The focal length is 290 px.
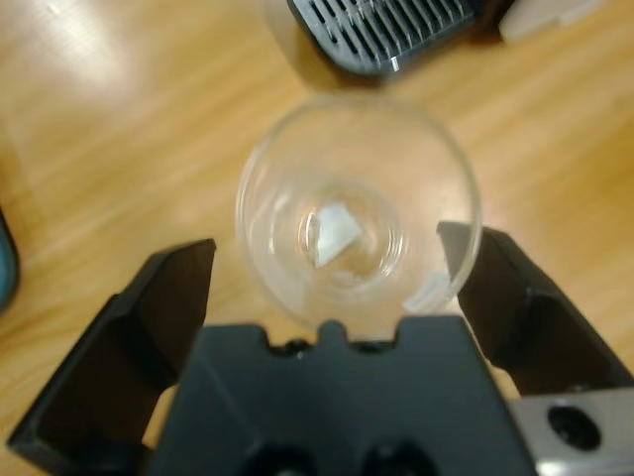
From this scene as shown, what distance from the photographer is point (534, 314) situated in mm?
73

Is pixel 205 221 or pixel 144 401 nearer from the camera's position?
pixel 144 401

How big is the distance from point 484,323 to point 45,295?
22.7 cm

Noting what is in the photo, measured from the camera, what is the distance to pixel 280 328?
6.66 inches

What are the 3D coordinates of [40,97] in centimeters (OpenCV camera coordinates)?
(-16.7, -9.3, 16.6)

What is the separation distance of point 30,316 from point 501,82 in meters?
0.306

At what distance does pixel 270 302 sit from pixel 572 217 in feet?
0.589

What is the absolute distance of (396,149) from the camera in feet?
0.546

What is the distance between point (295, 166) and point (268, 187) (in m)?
0.020

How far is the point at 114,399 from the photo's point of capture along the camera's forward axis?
6.7 cm

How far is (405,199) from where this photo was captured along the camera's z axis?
167 millimetres

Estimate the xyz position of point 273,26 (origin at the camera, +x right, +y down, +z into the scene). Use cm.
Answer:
(-2.8, -13.0, 16.5)

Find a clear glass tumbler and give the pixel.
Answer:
[357, 208]

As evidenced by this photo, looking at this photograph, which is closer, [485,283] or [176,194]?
[485,283]

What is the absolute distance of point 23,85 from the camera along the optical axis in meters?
0.166

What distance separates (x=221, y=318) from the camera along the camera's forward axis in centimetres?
17.0

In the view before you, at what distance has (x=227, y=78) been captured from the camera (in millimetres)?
166

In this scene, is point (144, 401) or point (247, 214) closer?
point (144, 401)
